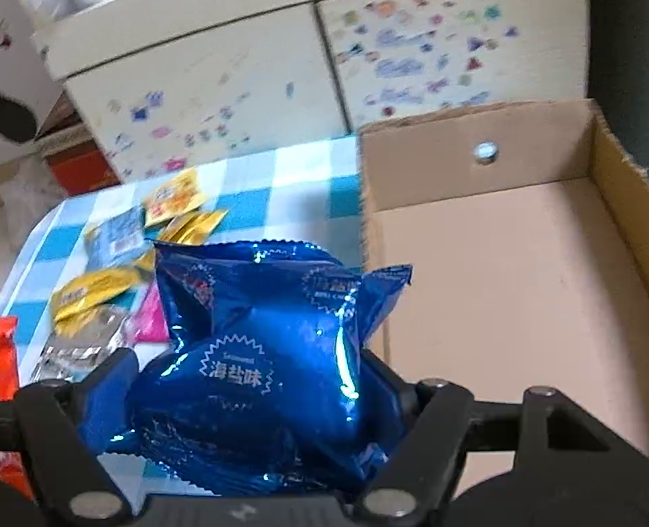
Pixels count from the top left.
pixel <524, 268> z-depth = 33.2 cm.
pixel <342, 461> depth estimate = 10.8 cm.
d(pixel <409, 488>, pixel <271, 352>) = 5.8 cm.
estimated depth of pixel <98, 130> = 48.5 cm.
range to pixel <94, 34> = 40.3 cm.
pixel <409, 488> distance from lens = 6.3 cm.
